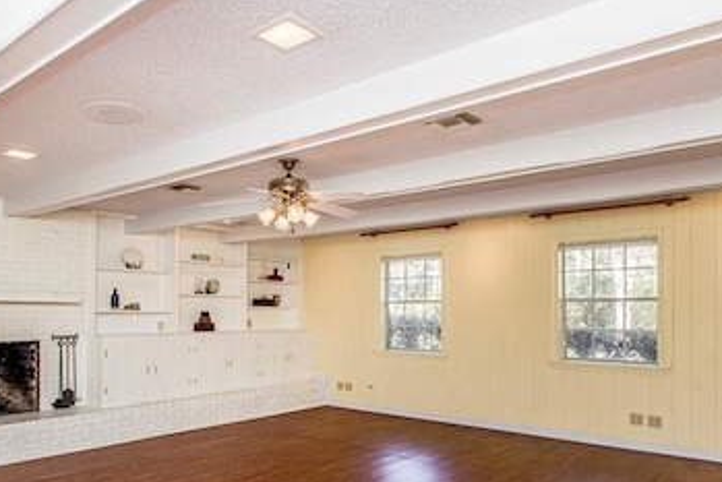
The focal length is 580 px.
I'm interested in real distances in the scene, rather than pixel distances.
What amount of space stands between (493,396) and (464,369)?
477mm

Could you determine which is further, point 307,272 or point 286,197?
point 307,272

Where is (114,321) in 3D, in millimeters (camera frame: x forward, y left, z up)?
(6814, 3108, -1015)

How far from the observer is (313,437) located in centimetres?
641

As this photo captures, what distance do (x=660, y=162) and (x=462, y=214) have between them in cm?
186

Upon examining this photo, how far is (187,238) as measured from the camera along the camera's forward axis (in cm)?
769

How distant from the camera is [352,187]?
5.14 metres

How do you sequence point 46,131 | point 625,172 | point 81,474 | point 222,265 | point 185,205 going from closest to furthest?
point 46,131
point 81,474
point 625,172
point 185,205
point 222,265

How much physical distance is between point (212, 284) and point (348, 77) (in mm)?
5466

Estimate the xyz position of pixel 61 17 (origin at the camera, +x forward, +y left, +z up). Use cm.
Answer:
(193, 103, 76)

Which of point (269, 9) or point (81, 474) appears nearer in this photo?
point (269, 9)

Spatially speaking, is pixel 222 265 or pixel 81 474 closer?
pixel 81 474

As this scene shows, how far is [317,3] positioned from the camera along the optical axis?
2.37 meters

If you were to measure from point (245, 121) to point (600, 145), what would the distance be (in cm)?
230

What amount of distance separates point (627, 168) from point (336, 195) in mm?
2588

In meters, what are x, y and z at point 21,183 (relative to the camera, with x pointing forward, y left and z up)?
(5.14, 3.23, 0.55)

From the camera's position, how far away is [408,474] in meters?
5.00

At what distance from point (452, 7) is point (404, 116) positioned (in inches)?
28.0

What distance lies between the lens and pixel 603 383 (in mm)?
6494

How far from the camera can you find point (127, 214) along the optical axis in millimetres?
6943

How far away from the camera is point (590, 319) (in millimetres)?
6694

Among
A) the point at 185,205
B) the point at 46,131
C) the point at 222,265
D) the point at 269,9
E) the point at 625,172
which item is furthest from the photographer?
the point at 222,265

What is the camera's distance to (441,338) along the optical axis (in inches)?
302
